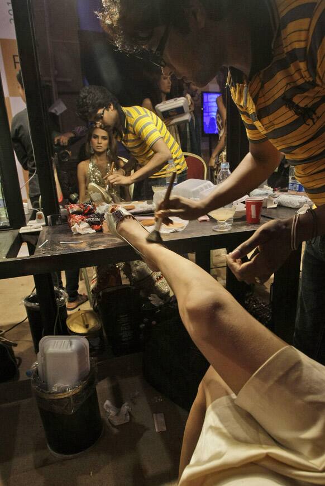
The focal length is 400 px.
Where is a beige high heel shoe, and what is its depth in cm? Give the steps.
Location: (116, 219)
Edges: (110, 206), (142, 257)
Size in the image = √((142 - 110)² + (257 - 206)²) = 60 px
Physical size ≈ 19.1 cm
Depth = focal length · physical size / size in the image = 400 · 19.1 / 60 = 127.3 cm
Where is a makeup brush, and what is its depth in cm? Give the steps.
Location: (158, 224)
Edges: (152, 242), (174, 172)
Size in the image = √((174 - 152)² + (242 - 172)²) = 73 px
Physical size ≈ 19.6 cm
Depth = focal length · physical size / size in the image = 400 · 19.6 / 73 = 107.4 cm
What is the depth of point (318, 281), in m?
1.134
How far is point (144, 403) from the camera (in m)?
1.494
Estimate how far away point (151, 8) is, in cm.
87.3
